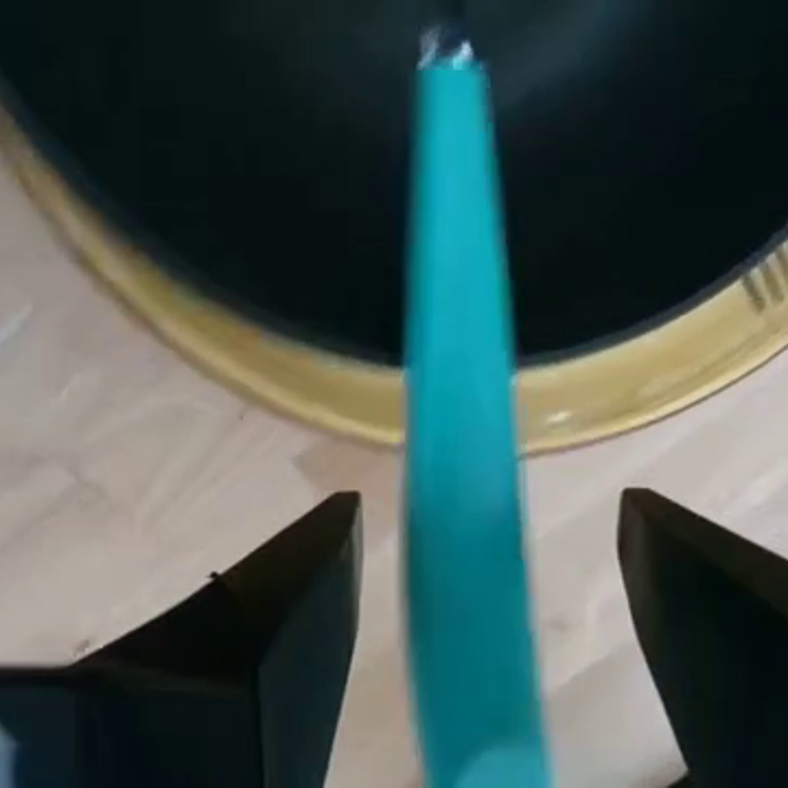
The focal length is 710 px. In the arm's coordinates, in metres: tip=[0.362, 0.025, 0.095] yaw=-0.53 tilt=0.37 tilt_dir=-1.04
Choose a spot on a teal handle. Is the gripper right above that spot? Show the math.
Teal handle: pixel (471, 572)
Spot straight below the gripper: (488, 518)
Offset right in the image ≈ -0.007 m
Offset up in the image ≈ 0.000 m
Image right, in the arm's axes = (cos(yaw), sin(yaw)) = (cos(-0.53), sin(-0.53)) = (0.863, -0.506)
Image up, in the arm's axes = (-sin(yaw), cos(yaw)) = (0.506, 0.863)
Move = offset right × image right + offset up × image up = -0.007 × (0.863, -0.506) + 0.000 × (0.506, 0.863) = (-0.006, 0.004) m
Target = tip + move = (0.362, 0.025) + (-0.006, 0.004) = (0.356, 0.029) m
Length of the move = √((-0.006)² + 0.004²) = 0.007 m
Lined up (within 0.02 m)? 0.007 < 0.02, so yes
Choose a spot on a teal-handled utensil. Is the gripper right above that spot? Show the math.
Teal-handled utensil: pixel (462, 329)
Spot straight below the gripper: (488, 518)
Offset right in the image ≈ 0.000 m
Offset up in the image ≈ 0.026 m
Image right, in the arm's axes = (cos(yaw), sin(yaw)) = (cos(-0.53), sin(-0.53)) = (0.863, -0.506)
Image up, in the arm's axes = (-sin(yaw), cos(yaw)) = (0.506, 0.863)
Move = offset right × image right + offset up × image up = 0.000 × (0.863, -0.506) + 0.026 × (0.506, 0.863) = (0.013, 0.022) m
Target = tip + move = (0.362, 0.025) + (0.013, 0.022) = (0.375, 0.047) m
Length of the move = √(0.013² + 0.022²) = 0.026 m
Lined up (within 0.02 m)? 0.026 ≥ 0.02, so no
